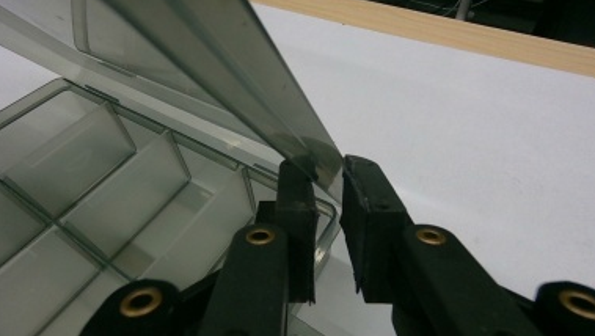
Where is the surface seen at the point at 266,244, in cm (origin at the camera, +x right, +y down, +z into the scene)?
(-0.6, 1.5, 6.9)

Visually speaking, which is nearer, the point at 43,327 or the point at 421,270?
the point at 421,270

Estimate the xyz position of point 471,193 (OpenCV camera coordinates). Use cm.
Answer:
(9.8, 1.4, 19.0)

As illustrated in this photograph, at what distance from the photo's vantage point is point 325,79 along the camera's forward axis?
0.263 meters

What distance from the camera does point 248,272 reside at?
0.201 feet

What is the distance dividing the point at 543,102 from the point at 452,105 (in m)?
0.061

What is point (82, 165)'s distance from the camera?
0.192m

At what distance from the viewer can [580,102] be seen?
0.230m

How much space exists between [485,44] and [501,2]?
164.6 centimetres

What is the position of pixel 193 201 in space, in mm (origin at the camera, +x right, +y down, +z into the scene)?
(-59, 19, 194)

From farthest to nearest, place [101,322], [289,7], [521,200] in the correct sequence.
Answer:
[289,7] > [521,200] > [101,322]

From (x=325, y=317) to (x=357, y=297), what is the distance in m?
0.017

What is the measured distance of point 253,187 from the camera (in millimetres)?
165

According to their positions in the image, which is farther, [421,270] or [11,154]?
[11,154]

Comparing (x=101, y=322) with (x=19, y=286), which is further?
(x=19, y=286)

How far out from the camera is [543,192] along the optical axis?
0.618ft

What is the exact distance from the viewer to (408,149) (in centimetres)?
21.3

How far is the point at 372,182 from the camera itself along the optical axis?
0.089 m

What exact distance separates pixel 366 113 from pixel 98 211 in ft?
0.559

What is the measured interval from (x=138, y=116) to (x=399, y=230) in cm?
16.0

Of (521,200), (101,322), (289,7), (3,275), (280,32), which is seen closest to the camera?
(101,322)

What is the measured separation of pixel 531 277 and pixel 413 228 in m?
0.127

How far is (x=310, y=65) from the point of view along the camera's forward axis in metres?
0.276
